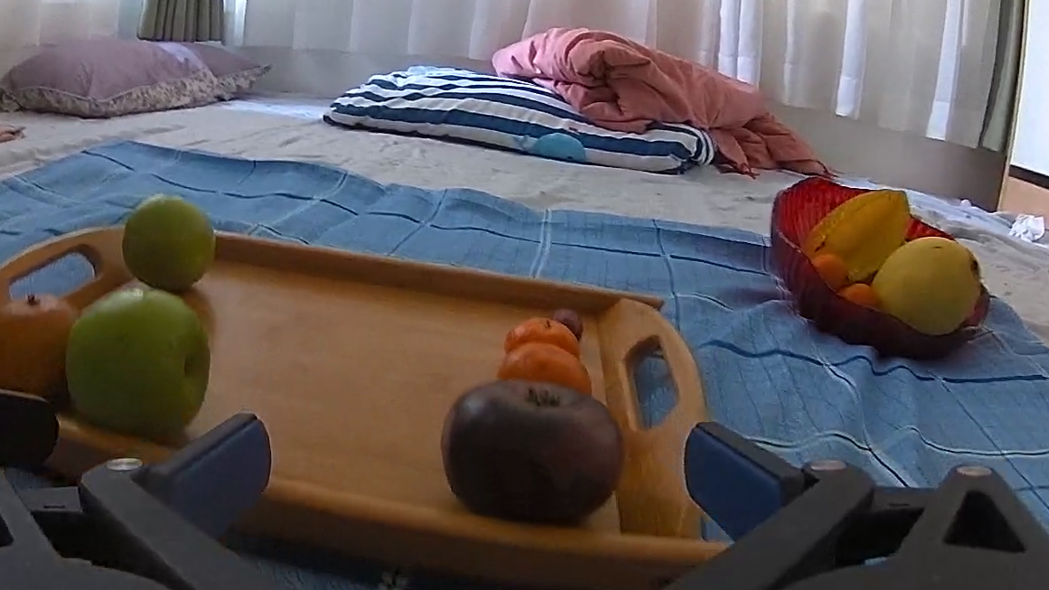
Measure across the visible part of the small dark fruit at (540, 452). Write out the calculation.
Actual size ≈ 6.1 cm
Edge pixels: (442, 442), (622, 461)
Size in the image = sqrt((622 - 442)^2 + (461 - 442)^2) = 181 px
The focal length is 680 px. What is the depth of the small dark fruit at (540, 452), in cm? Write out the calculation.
Distance = focal length * actual size / size in the image = 680 * 6.1 / 181 = 22.9 cm
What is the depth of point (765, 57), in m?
1.551
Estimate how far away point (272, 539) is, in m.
0.207
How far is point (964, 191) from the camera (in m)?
1.517
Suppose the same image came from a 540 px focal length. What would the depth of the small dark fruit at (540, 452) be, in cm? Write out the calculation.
Distance = focal length * actual size / size in the image = 540 * 6.1 / 181 = 18.2 cm
